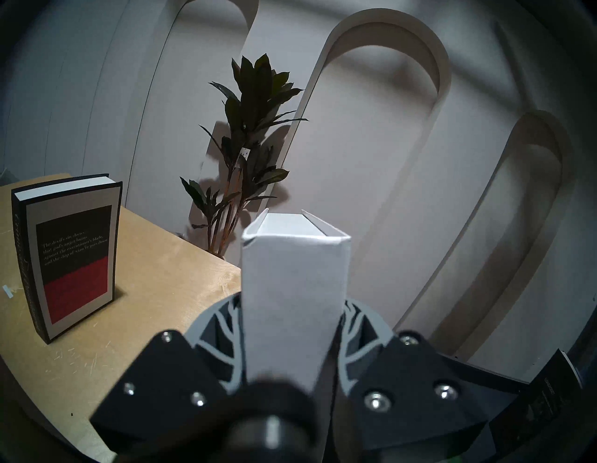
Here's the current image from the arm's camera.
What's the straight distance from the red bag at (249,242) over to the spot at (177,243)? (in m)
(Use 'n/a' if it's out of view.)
n/a
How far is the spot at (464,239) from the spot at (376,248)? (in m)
As the crow flies, the spot at (464,239) to the spot at (376,248) is 0.72 m.
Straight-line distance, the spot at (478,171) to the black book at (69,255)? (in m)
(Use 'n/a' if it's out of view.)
A straight line from the spot at (478,171) to the black book at (69,255) would be 1.83 m long.
